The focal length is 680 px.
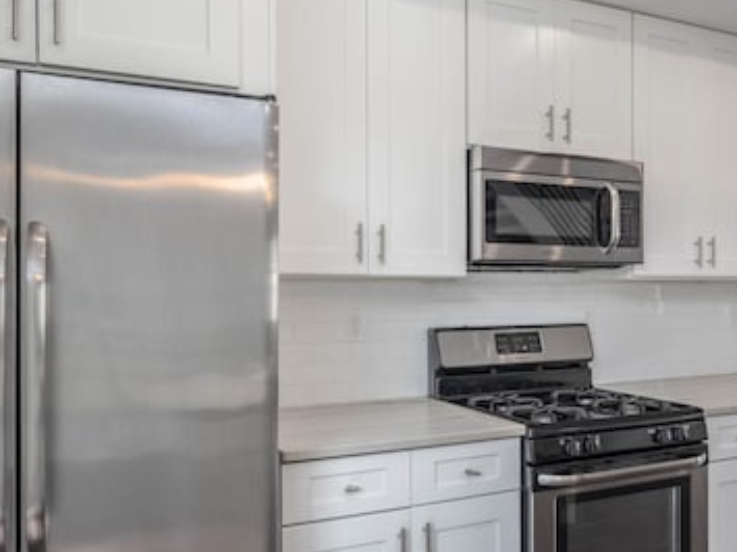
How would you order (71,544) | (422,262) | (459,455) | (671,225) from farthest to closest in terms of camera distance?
1. (671,225)
2. (422,262)
3. (459,455)
4. (71,544)

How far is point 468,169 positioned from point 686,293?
60.9 inches

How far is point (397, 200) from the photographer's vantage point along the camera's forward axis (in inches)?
93.8

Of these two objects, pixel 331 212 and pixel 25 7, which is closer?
pixel 25 7

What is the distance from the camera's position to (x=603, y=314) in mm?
3089

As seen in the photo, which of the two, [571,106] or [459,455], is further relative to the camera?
[571,106]

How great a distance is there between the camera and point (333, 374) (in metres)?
2.55

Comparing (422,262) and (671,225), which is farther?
(671,225)

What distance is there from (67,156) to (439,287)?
163 cm

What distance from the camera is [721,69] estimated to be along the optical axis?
3.05 meters

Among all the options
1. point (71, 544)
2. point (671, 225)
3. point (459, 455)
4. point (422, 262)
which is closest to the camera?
point (71, 544)

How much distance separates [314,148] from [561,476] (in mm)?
1316

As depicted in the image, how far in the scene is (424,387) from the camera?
2704mm

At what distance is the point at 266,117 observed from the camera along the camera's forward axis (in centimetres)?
165

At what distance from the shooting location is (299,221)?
2.23 meters

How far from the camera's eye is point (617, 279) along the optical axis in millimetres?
2928

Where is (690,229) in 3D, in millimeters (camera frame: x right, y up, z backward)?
(1393, 197, -2962)

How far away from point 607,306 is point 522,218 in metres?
0.85

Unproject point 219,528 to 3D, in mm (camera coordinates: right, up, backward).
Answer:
(-347, -587, -1540)

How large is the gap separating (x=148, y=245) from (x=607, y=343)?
226cm

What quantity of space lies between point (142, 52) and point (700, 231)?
2414mm

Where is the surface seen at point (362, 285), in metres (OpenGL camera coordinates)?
(-0.02, -0.04, -2.63)

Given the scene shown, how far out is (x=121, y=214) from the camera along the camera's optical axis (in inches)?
59.2
